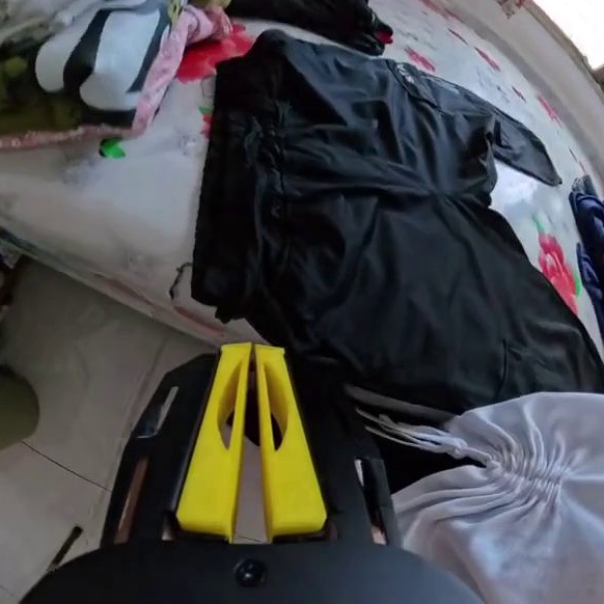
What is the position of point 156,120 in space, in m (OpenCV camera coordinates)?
(-0.140, -0.192, 0.248)

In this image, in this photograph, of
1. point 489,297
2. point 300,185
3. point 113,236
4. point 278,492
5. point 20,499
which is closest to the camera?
point 278,492

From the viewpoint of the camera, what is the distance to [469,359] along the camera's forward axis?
0.311m

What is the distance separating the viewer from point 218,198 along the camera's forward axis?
24.0cm

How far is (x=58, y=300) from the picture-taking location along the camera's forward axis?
800 millimetres

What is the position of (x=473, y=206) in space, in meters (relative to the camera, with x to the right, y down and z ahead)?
(0.247, -0.142, 0.376)

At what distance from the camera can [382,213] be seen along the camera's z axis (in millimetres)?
310

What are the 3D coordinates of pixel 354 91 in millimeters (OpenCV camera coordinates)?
(81, -295, 357)

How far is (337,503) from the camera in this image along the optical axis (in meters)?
0.059

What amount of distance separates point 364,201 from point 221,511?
300 millimetres

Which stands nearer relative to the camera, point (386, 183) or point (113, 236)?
point (113, 236)

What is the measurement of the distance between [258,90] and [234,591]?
38.7cm

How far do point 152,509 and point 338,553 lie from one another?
4.3 centimetres

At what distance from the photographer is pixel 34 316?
75.2 cm

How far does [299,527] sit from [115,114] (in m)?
0.274

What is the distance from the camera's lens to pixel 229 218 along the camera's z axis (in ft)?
0.780

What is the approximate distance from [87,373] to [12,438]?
0.344 m

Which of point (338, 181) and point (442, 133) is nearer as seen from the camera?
point (338, 181)

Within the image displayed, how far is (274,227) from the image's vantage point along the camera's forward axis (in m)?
0.250

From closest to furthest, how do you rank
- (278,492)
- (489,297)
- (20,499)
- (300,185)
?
(278,492)
(300,185)
(489,297)
(20,499)

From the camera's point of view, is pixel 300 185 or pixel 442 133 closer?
pixel 300 185

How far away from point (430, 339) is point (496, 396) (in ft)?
0.455

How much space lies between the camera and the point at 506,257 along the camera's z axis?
38.3cm
